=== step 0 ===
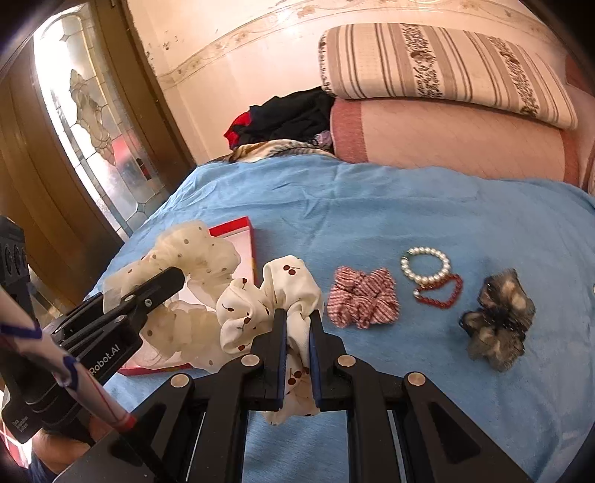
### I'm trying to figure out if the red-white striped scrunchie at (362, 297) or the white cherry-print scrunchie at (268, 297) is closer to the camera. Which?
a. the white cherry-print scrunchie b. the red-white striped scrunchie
a

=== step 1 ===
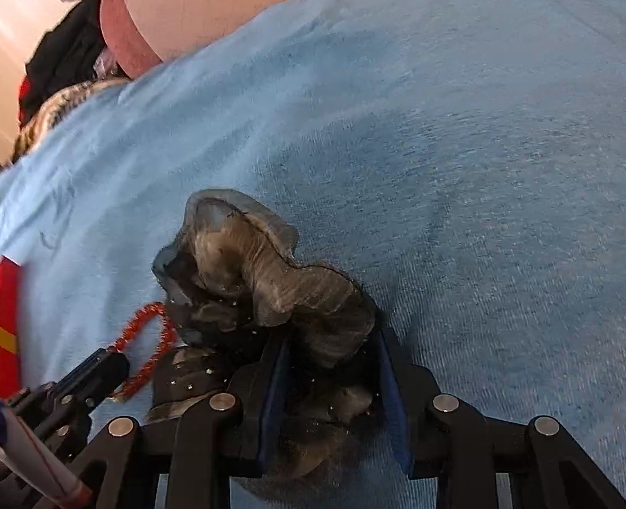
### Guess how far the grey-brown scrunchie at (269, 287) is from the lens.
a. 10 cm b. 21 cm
a

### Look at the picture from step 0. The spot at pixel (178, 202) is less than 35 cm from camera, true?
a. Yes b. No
b

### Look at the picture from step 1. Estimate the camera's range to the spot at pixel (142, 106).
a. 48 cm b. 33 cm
b

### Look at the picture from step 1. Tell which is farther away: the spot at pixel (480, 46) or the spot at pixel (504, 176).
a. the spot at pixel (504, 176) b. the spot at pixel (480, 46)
b

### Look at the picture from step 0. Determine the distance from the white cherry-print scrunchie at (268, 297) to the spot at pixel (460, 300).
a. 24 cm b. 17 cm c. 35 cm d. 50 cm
a

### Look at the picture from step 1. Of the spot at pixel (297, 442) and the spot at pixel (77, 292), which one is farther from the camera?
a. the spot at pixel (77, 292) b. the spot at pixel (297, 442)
a

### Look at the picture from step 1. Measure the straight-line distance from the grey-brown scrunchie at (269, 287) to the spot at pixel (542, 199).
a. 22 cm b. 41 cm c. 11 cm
c

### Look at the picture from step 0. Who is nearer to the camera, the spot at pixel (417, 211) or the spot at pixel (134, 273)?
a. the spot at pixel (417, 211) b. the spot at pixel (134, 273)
b

